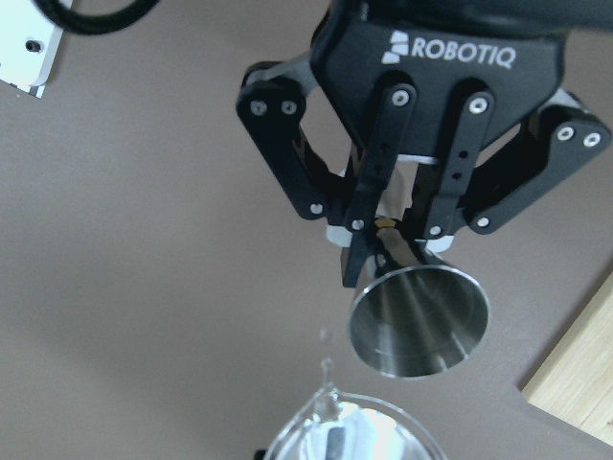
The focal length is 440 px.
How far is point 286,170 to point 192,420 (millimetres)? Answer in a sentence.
I'd say 449mm.

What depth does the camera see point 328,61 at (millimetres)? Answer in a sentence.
I'd estimate 128mm.

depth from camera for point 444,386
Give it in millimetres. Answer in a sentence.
It's 479mm away.

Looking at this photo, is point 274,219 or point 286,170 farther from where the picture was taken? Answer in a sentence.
It would be point 274,219.

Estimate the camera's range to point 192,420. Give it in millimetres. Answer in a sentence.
The depth is 510mm.

